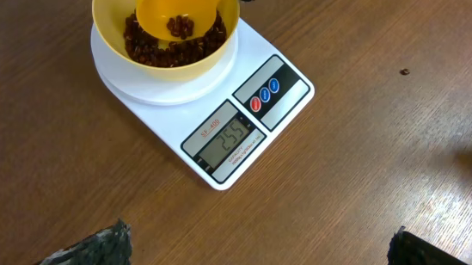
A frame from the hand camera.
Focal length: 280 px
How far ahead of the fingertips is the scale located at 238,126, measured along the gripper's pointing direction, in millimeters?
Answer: 191 mm
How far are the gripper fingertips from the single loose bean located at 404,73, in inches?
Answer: 12.7 in
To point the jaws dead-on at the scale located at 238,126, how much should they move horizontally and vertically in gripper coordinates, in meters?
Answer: Left: 0.025 m, then down: 0.036 m
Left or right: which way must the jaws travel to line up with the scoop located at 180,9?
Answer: Left
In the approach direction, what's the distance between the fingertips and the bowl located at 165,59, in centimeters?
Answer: 19.5 cm
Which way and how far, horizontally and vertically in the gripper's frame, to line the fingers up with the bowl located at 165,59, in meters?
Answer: Left: 0.091 m, then up: 0.030 m
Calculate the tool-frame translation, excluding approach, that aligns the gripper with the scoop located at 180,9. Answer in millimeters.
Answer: Left: 75 mm, then up: 71 mm
